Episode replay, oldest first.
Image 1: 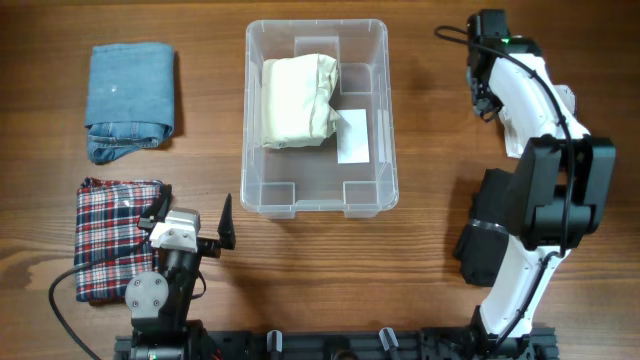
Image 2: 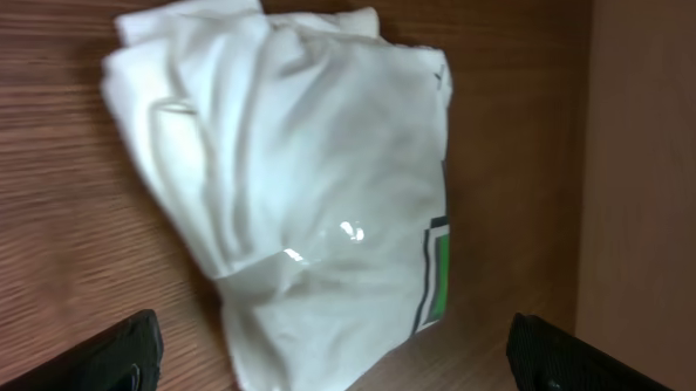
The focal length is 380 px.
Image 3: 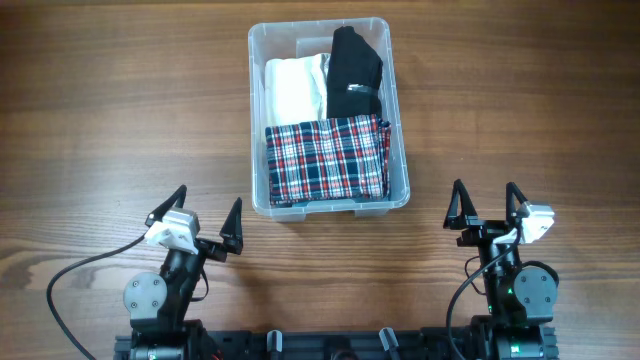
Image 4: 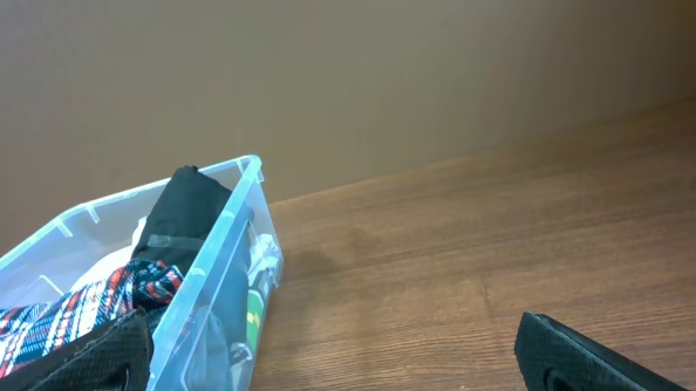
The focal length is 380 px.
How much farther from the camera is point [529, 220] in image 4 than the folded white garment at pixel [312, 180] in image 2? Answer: 26.3 cm.
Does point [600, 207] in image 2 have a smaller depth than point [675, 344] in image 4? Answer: No.
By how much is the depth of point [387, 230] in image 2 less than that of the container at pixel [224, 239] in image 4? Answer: 10.9 cm.
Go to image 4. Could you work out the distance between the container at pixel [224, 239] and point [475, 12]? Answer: About 44.0 cm.
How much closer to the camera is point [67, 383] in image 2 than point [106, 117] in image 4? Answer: 53.1 cm.
